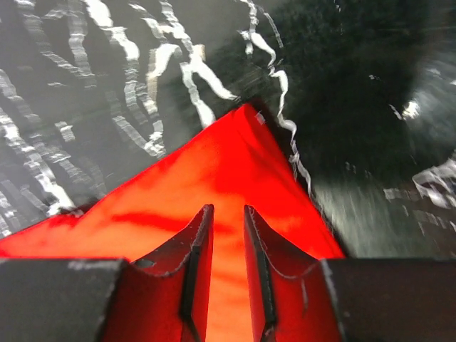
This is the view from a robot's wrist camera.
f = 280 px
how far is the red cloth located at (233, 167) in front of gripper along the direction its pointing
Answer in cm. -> 2.2 centimeters
